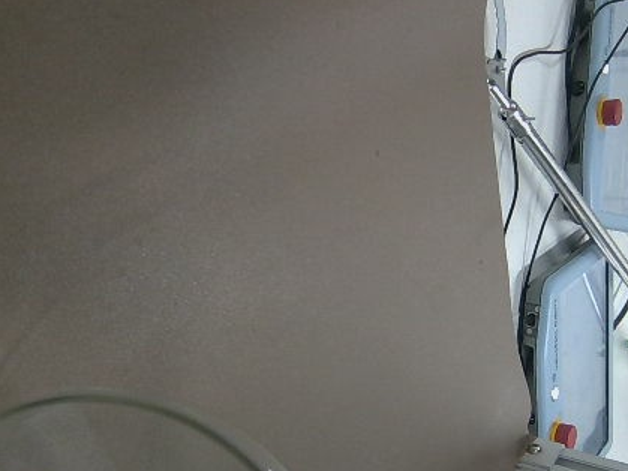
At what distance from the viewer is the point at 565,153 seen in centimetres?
77.8

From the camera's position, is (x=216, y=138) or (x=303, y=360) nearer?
(x=216, y=138)

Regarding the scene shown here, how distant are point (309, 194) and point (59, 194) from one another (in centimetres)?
11.0

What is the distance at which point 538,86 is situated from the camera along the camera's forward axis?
73.0 centimetres

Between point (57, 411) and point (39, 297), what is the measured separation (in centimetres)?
3.0

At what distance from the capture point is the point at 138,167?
0.741 feet

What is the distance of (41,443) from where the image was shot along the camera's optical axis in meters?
0.19

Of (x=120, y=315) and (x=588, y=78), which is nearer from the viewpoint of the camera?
(x=120, y=315)

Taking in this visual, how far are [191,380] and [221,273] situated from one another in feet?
0.12

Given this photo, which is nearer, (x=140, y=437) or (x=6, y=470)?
(x=6, y=470)

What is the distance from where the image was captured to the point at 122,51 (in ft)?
0.73

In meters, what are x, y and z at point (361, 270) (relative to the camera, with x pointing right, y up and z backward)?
(0.021, -0.016, -0.326)

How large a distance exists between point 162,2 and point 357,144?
0.358ft

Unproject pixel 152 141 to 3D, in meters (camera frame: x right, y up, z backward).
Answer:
(-0.048, 0.028, -0.230)

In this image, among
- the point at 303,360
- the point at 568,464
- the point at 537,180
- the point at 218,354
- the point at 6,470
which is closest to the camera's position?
the point at 6,470

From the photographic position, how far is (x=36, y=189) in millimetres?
201

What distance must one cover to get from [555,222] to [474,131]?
0.41 meters

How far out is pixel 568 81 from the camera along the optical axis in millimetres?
773

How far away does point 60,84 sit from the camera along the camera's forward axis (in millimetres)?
207

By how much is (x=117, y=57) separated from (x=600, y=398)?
765 mm

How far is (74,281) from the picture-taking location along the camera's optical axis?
20.4 cm

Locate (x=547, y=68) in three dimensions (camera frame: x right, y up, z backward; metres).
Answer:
(0.241, 0.173, -0.743)

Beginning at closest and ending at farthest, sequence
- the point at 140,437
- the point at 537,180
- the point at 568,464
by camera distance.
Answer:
the point at 140,437 → the point at 568,464 → the point at 537,180
